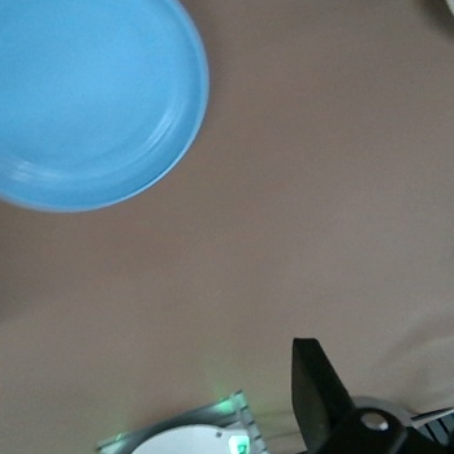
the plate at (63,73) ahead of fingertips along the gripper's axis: 0.211m
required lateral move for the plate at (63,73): Left
